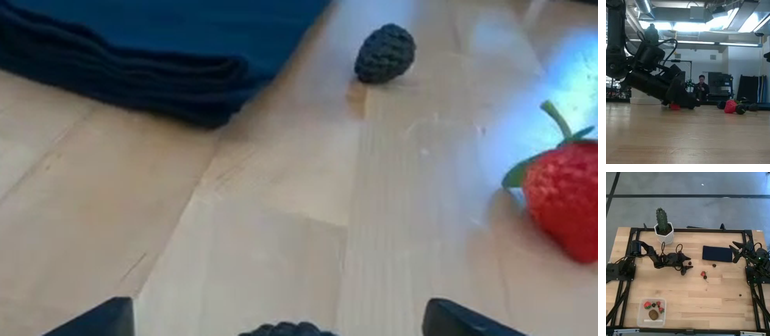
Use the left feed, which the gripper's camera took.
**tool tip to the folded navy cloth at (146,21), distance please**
134 mm

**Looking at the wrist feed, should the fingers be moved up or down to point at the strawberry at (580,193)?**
up

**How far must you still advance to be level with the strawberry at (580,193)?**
48 mm

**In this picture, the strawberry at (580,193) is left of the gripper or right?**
right

